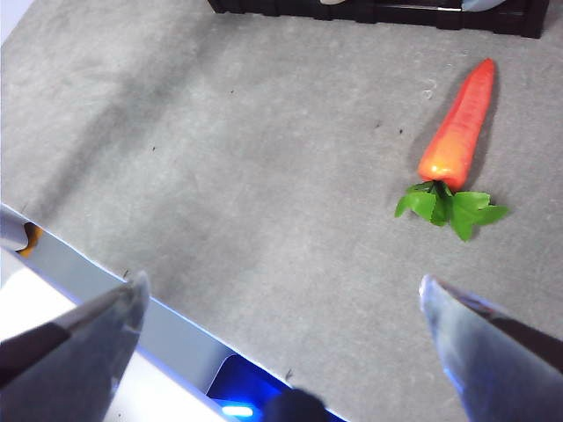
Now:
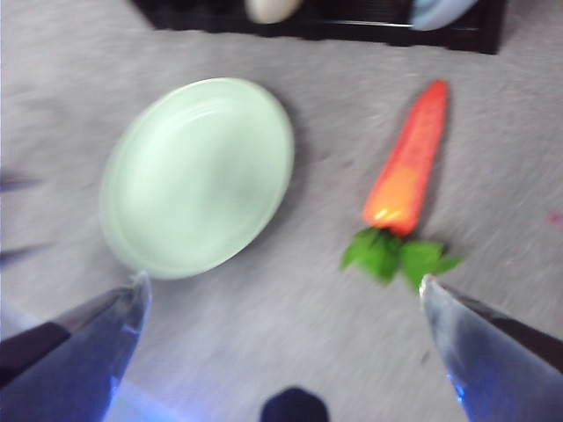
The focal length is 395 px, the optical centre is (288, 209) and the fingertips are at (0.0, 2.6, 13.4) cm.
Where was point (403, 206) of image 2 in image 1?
[454, 165]
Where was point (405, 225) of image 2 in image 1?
[456, 181]
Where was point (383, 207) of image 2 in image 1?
[436, 164]
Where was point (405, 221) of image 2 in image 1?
[456, 177]
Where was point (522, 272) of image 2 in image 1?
out of view
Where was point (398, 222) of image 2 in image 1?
[450, 179]
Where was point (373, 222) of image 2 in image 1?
[426, 179]
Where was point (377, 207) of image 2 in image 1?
[431, 164]
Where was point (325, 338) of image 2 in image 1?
[376, 279]
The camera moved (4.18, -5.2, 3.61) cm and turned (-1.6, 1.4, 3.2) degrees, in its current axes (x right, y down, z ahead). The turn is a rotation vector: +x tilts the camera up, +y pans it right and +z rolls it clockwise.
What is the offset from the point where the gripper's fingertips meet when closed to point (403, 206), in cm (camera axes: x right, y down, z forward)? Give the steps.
Same point in image 1: (454, 165)
Lens distortion: small
With the camera's turn undone = (454, 165) rotated by (1.6, -1.4, -3.2) degrees = (440, 145)
Disparity in y = 145 - 206 = -61 px
Pixels from centre = 145 - 209 = -64 px
Depth = (focal length * move down - pixels from centre * move ahead) / disparity = (395 * (-5.2) - (-64) * 3.61) / (-61) = (-2054 - (-231.04)) / (-61) = -1822.96 / (-61) = 29.9 cm
Right of the camera = (x - centre x) * depth / focal length = (403 - 288) * 29.9 / 395 = 8.7 cm
Down from the camera = (y - centre y) * depth / focal length = (206 - 209) * 29.9 / 395 = -0.2 cm
From the fingertips = (right, down, depth) - fingertips = (8.7, -0.2, 29.9) - (0.0, 2.6, 13.4) = (8.7, -2.8, 16.5) cm
Would closing now pinch that exact spot? no
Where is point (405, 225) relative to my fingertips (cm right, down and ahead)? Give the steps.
Same point in image 1: (456, 181)
Lens distortion: small
With the camera's turn undone = (456, 181) rotated by (1.6, -1.4, -3.2) degrees = (443, 161)
Disparity in y = 161 - 225 = -64 px
Pixels from centre = 161 - 209 = -48 px
Depth = (focal length * move down - pixels from centre * move ahead) / disparity = (395 * (-5.2) - (-48) * 3.61) / (-64) = (-2054 - (-173.28)) / (-64) = -1880.72 / (-64) = 29.4 cm
Right of the camera = (x - centre x) * depth / focal length = (405 - 288) * 29.4 / 395 = 8.7 cm
Down from the camera = (y - centre y) * depth / focal length = (225 - 209) * 29.4 / 395 = 1.2 cm
From the fingertips = (right, down, depth) - fingertips = (8.7, 1.2, 29.4) - (0.0, 2.6, 13.4) = (8.7, -1.4, 16.0) cm
Would closing now pinch that exact spot? no
